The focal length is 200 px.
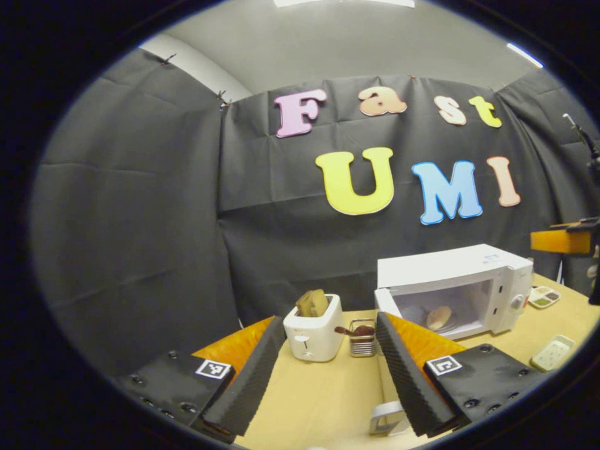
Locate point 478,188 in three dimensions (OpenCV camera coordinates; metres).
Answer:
(0.852, -0.212, 0.664)

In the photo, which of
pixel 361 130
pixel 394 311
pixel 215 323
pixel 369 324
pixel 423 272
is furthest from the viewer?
pixel 361 130

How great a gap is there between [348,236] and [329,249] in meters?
0.099

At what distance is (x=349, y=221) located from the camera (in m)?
0.803

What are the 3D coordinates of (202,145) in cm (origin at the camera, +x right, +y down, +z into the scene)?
(-49.1, -43.7, 83.3)

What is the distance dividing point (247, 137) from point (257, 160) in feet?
0.632

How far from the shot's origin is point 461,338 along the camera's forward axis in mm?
342

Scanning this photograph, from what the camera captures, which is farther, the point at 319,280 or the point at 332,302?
the point at 319,280

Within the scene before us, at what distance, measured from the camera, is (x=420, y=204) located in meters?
0.741

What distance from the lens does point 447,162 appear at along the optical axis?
71.7cm

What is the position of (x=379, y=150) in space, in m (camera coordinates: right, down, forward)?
(0.347, -0.388, 0.795)

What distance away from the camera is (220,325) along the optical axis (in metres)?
0.725

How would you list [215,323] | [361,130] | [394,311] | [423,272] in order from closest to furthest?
[394,311]
[423,272]
[215,323]
[361,130]

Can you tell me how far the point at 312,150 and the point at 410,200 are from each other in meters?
0.519

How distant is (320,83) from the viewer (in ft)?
3.122

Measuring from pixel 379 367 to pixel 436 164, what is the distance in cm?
95.4

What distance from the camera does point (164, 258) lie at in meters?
0.595

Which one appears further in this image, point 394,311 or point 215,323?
point 215,323

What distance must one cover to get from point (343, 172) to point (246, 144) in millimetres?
541

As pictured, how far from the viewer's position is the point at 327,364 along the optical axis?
446 millimetres

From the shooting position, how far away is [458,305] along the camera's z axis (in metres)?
0.456

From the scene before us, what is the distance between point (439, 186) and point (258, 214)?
826mm
